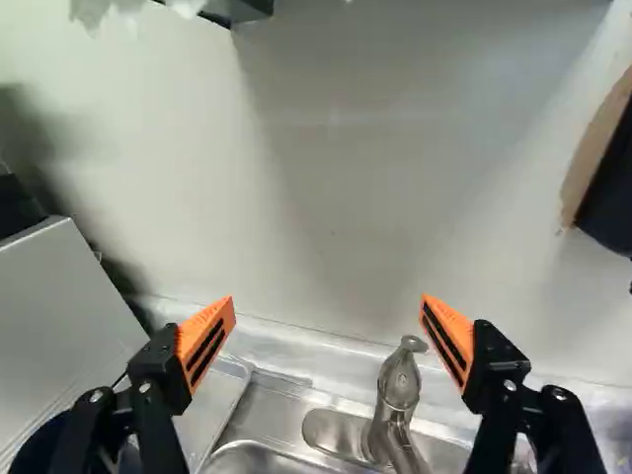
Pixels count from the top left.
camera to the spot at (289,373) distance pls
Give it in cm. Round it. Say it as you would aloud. forty-six centimetres
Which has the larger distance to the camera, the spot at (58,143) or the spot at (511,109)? the spot at (58,143)
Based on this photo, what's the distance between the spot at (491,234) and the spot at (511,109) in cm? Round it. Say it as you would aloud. twelve centimetres
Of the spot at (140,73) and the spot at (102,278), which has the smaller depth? the spot at (140,73)
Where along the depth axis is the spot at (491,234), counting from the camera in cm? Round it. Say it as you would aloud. twenty-six centimetres
